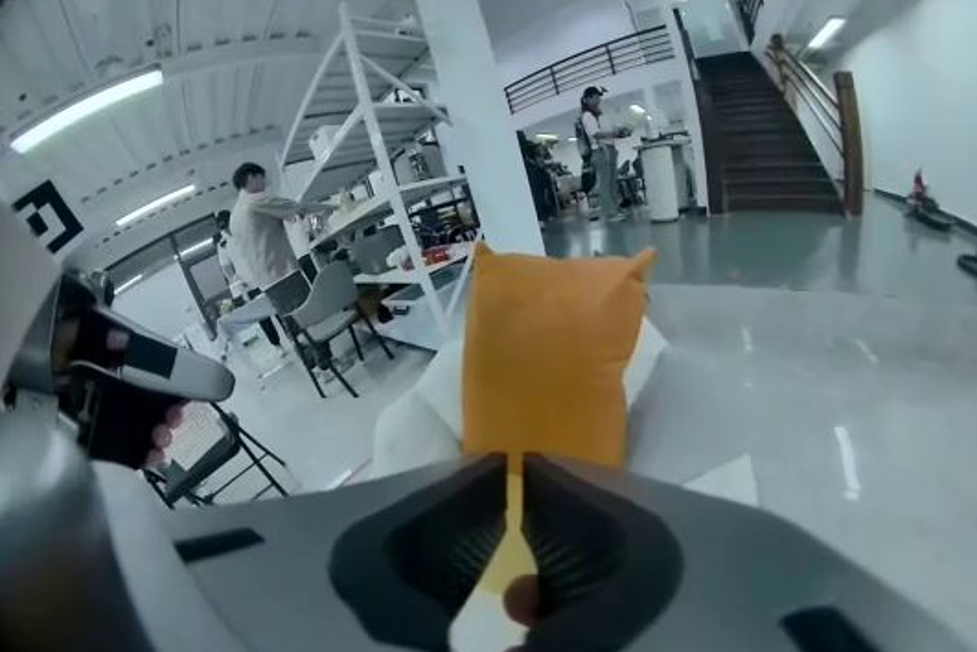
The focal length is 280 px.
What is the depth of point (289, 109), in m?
2.342
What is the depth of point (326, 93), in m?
1.261
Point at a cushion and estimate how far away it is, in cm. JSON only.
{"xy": [549, 326], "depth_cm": 48.0}
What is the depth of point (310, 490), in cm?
94.6
